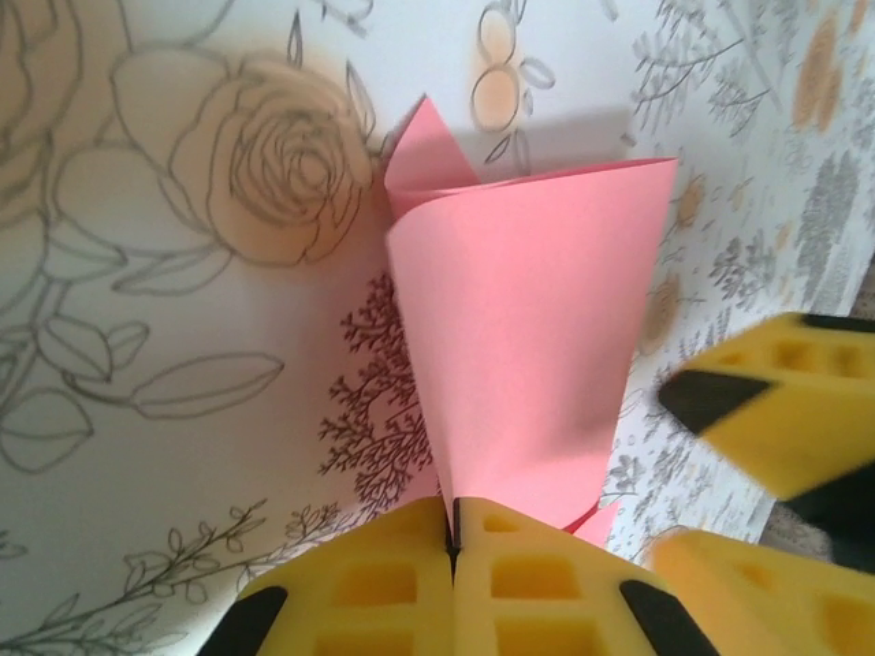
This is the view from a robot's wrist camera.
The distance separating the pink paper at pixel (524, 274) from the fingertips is 5 cm.
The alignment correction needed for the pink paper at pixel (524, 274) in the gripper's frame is 1 cm to the right and 4 cm up.
